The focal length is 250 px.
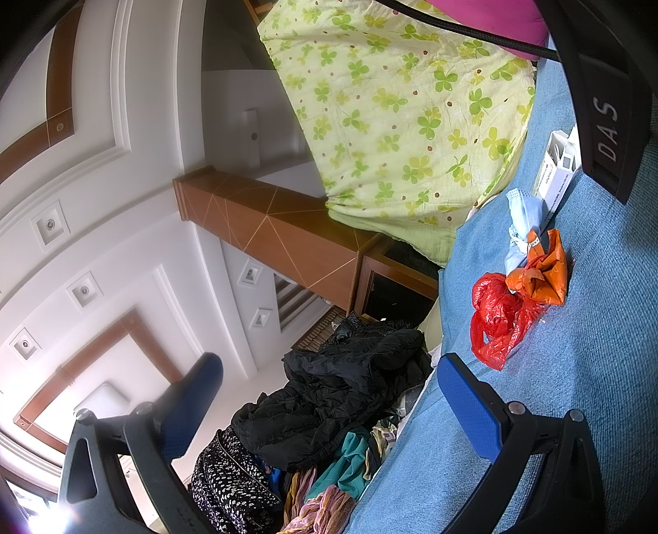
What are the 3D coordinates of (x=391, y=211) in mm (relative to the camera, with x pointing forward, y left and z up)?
(984, -258, 290)

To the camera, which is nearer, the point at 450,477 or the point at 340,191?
the point at 450,477

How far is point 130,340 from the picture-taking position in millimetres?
2144

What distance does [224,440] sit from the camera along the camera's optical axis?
65.0cm

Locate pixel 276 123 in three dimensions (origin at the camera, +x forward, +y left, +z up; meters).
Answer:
(2.721, 0.668, 2.047)

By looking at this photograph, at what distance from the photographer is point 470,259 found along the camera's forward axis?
50.2cm

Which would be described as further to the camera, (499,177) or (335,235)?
(335,235)

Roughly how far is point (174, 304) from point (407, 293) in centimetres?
251.4

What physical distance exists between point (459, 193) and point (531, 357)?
0.74 metres

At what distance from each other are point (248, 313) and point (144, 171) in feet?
7.95

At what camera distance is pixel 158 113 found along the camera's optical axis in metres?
1.40

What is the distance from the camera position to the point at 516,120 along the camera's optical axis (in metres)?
0.43

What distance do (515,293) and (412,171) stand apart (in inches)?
33.76

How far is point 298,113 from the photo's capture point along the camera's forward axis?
1127 millimetres

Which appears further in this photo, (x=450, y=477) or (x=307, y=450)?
(x=307, y=450)

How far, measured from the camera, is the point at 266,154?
9.342 ft

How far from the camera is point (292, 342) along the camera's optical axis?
16.203 feet
